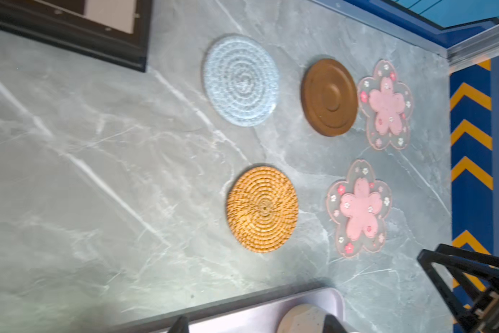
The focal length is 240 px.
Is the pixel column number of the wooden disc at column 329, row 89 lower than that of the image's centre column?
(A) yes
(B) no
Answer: B
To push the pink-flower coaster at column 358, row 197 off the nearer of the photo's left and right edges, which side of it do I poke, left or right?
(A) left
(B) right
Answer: A
